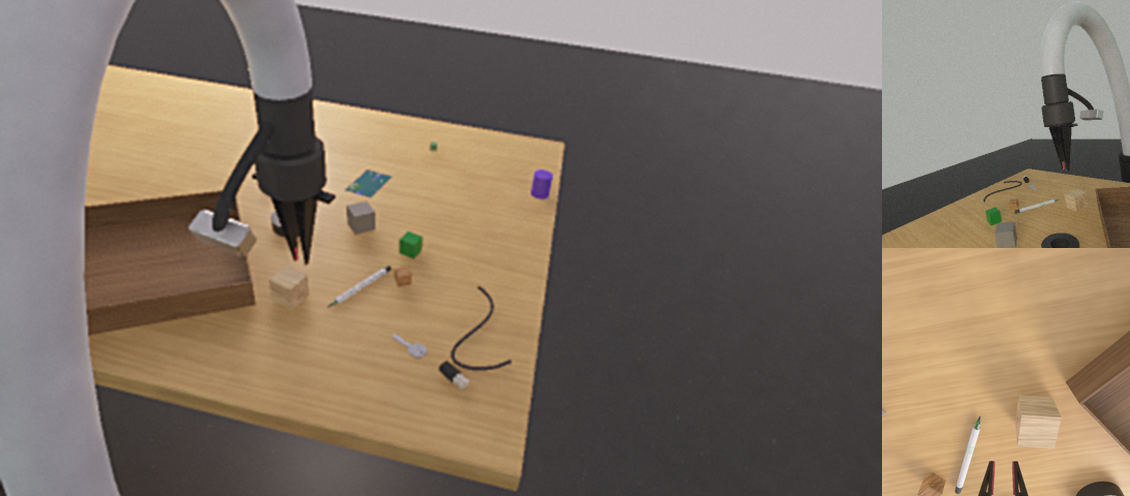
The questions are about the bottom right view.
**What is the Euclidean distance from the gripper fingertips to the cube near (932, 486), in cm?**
About 14.8 centimetres.

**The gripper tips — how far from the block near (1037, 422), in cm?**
Close to 5.5 centimetres.

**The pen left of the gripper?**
yep

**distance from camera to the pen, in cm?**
It's about 23.2 centimetres away.

